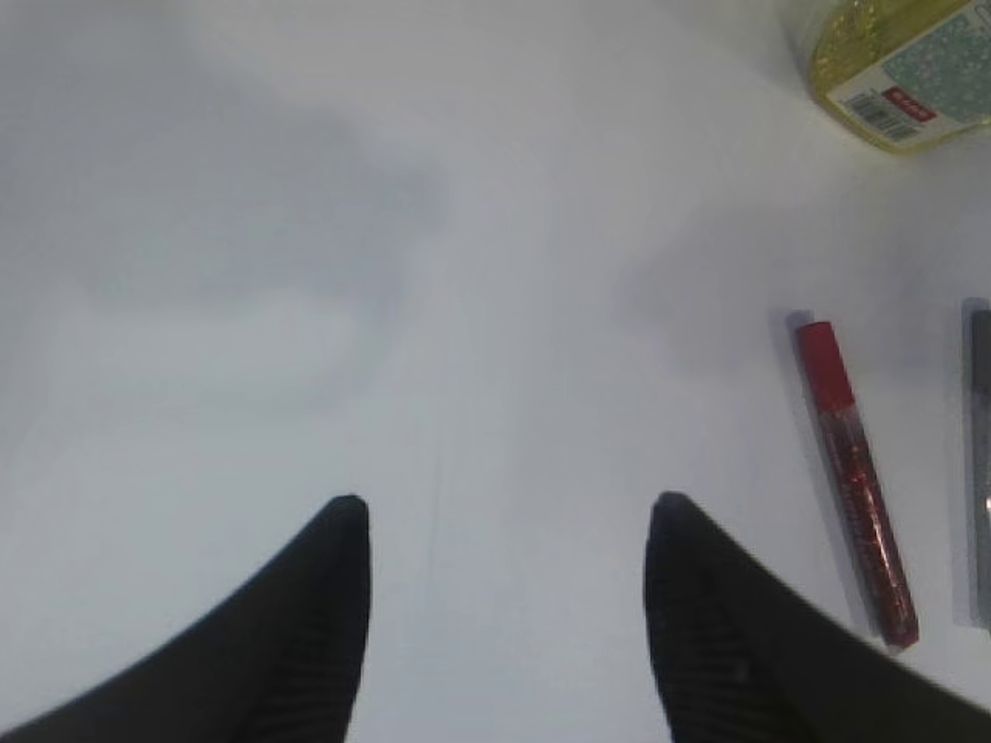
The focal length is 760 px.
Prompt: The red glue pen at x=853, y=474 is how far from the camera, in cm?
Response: ~28.5 cm.

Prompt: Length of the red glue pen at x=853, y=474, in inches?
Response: ~5.0 in.

